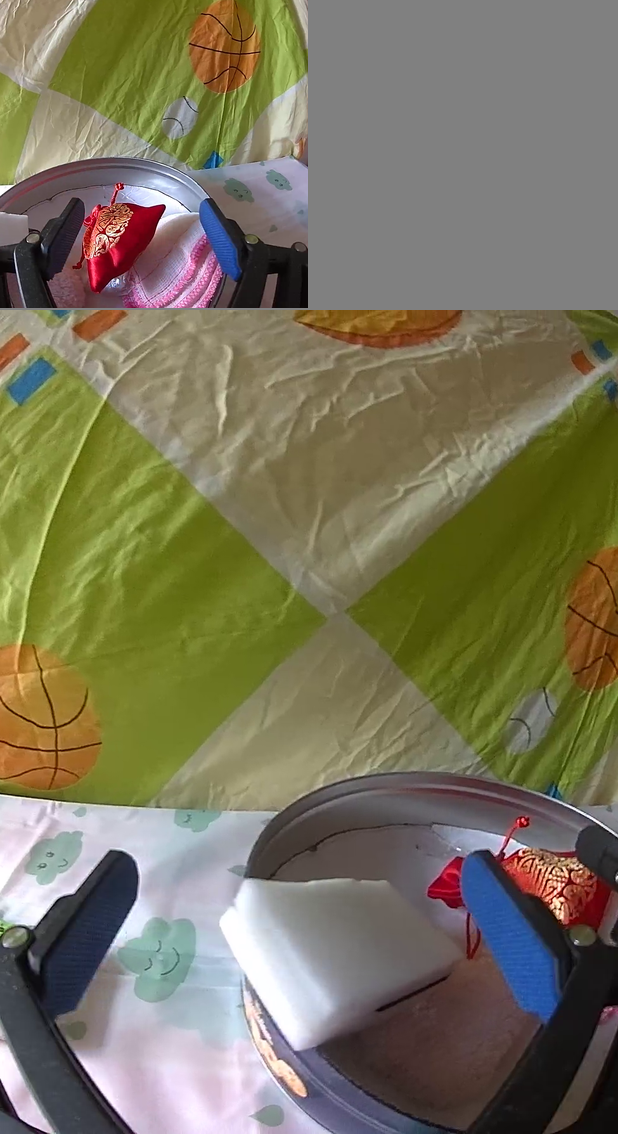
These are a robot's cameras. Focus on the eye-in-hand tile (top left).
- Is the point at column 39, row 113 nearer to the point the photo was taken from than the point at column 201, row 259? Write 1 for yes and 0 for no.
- 0
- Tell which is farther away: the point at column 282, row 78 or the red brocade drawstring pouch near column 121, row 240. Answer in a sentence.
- In this photo, of the point at column 282, row 78 and the red brocade drawstring pouch near column 121, row 240, the more distant one is the point at column 282, row 78.
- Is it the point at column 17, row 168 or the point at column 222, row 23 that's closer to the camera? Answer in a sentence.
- Between the point at column 17, row 168 and the point at column 222, row 23, the one closer to the camera is the point at column 222, row 23.
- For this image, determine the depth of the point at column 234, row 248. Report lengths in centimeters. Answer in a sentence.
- The camera sees the point at column 234, row 248 at a depth of 6.8 cm.
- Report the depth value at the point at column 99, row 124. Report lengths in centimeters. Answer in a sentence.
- The point at column 99, row 124 appears at a camera distance of 29.6 cm.
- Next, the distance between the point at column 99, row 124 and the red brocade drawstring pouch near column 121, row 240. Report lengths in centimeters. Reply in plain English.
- Straight-line distance, the point at column 99, row 124 to the red brocade drawstring pouch near column 121, row 240: 21.6 cm.
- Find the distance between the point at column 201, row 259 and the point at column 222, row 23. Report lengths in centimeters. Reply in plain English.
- Straight-line distance, the point at column 201, row 259 to the point at column 222, row 23: 31.5 cm.
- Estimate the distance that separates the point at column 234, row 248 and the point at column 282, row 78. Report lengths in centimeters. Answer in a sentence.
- The direct distance between the point at column 234, row 248 and the point at column 282, row 78 works out to 33.5 cm.
